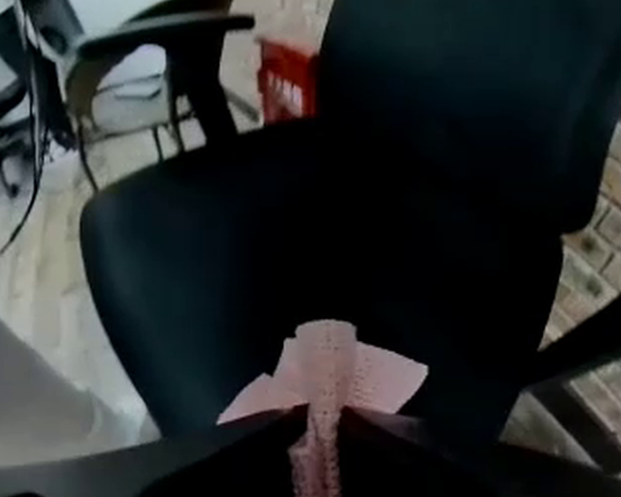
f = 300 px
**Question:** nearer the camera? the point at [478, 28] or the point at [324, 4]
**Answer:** point at [478, 28]

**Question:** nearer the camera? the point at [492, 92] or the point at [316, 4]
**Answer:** point at [492, 92]

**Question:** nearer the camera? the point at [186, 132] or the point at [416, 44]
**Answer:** point at [416, 44]

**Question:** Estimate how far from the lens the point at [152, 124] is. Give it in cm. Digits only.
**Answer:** 79.6

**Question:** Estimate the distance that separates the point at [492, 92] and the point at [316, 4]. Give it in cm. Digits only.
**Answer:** 88.9

